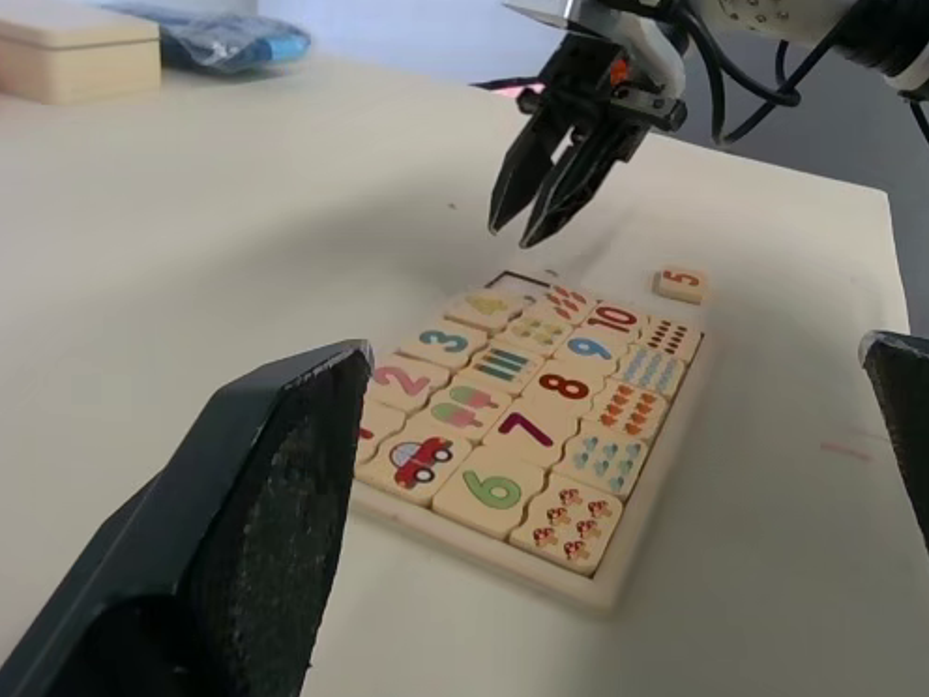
x, y, z in centimetres of the tile relative to the camera (x forward, y left, z up)?
(24.5, 1.9, -6.9)

